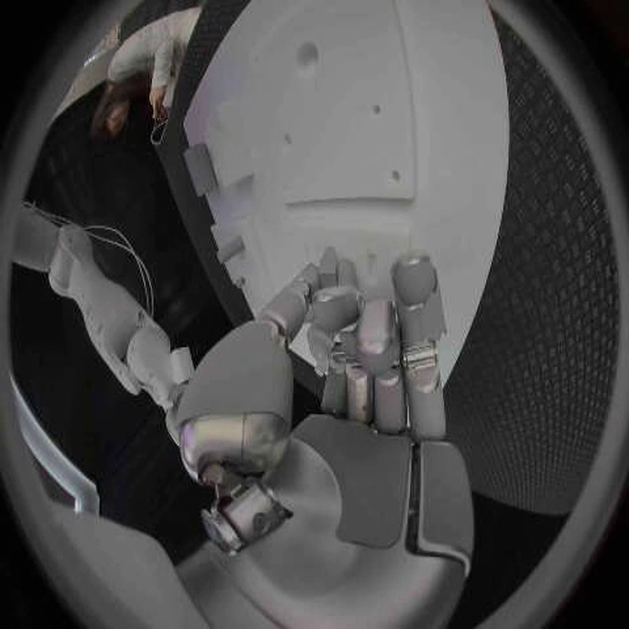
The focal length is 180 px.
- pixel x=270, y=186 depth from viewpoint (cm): 14.9
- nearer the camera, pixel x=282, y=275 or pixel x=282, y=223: pixel x=282, y=223
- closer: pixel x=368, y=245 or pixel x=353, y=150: pixel x=353, y=150
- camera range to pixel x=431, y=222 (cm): 8.7
